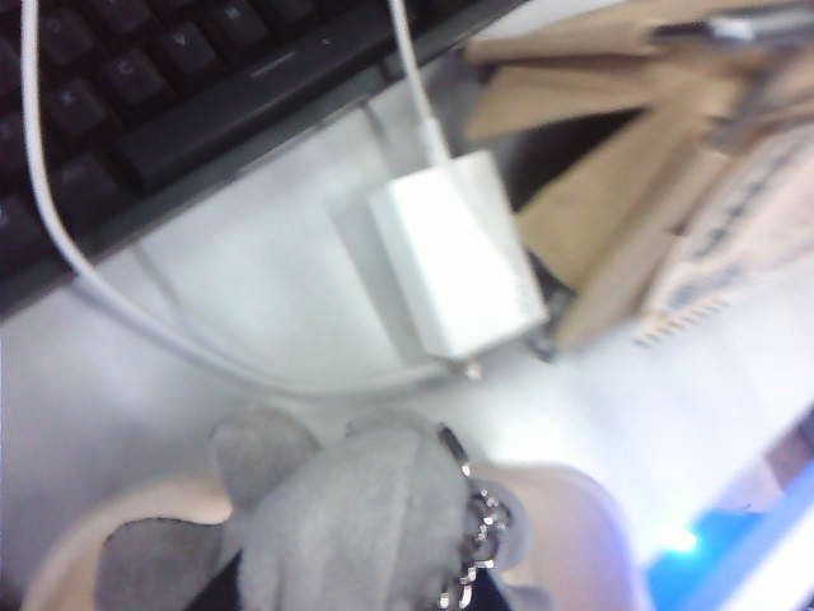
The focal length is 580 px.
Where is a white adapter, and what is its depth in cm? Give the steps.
Location: (467, 283)
Opposite edges: (427, 169), (489, 346)
Span in the image = sqrt((489 - 427)^2 + (346 - 169)^2) = 188 px
Real span ≈ 6.6 cm
Depth = focal length * real span / span in the image = 580 * 6.6 / 188 = 20.4 cm
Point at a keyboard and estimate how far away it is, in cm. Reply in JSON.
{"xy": [162, 89], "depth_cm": 17.7}
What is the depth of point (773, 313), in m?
0.296
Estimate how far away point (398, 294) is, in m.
0.230
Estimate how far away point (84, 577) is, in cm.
15.2
